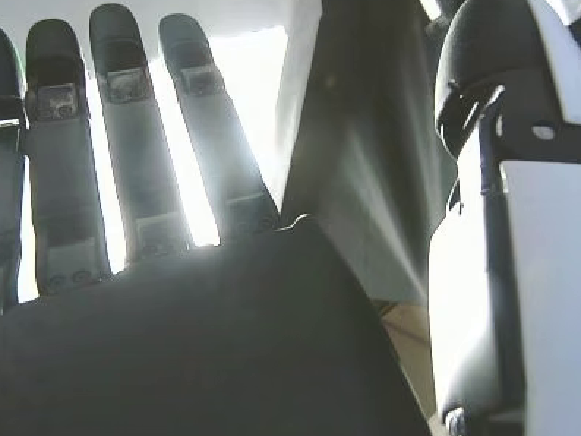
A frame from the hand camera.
(1) What is the distance between the camera and point x=56, y=9, in centimetres?
Solution: 33.5 cm from the camera.
(2) If you measured straight from point x=411, y=50 to point x=407, y=18 with a ruler, what would you get, in centimetres?
Solution: Roughly 5.2 cm in a straight line.
(3) Is point x=82, y=10 less than 20 cm from the camera? Write 1 for yes and 0 for no.
Solution: 0
(4) How far into the scene is point x=354, y=78, counting from the camera, in centimetres?
Solution: Roughly 71.8 cm.
(5) Point x=422, y=201 vs point x=397, y=113: is the first one farther from the camera? Write 1 for yes and 0 for no.
Solution: 1
